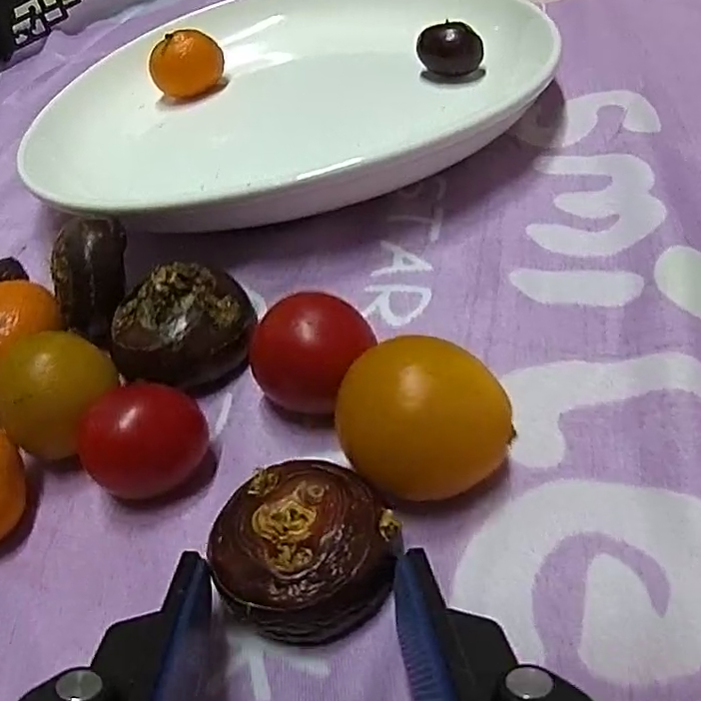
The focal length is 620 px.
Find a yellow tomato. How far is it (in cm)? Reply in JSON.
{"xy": [423, 416], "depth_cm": 11.8}
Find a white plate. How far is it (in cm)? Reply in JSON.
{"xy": [329, 115], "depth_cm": 25.3}
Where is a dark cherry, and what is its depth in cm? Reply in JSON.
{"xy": [451, 52], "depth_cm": 23.2}
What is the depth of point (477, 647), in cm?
8.7
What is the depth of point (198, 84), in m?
0.29
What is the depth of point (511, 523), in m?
0.13
